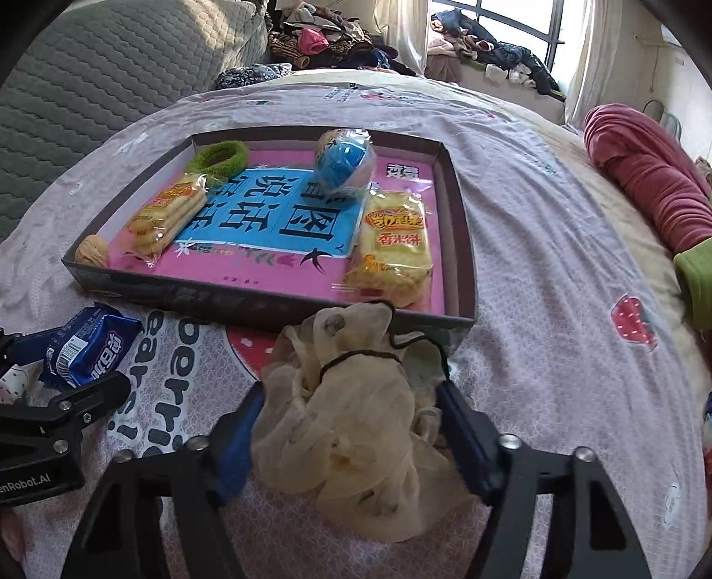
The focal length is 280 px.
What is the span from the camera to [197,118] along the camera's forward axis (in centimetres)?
40.3

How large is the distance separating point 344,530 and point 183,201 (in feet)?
0.755

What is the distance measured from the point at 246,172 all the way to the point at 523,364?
0.922ft

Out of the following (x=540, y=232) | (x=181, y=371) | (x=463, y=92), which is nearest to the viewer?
(x=181, y=371)

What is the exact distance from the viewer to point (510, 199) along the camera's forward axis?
243 millimetres

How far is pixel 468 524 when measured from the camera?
0.238 feet

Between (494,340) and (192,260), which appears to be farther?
(192,260)

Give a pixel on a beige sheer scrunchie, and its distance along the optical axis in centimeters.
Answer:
[353, 426], 7.0 centimeters

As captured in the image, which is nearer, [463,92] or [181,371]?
[181,371]

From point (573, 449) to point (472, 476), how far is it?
8.6 centimetres

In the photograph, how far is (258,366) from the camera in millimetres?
125

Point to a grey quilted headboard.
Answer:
[83,74]

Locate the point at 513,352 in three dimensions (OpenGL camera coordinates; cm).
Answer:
(8.5, -3.2, -13.2)

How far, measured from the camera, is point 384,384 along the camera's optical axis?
7.7 centimetres

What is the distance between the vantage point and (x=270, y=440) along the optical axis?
7.4cm

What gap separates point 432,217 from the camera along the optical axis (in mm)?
204

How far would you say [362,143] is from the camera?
0.607 feet

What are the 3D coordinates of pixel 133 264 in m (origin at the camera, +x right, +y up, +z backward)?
(-0.170, 0.024, -0.166)

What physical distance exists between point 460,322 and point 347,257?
8.6cm

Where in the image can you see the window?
[518, 24]
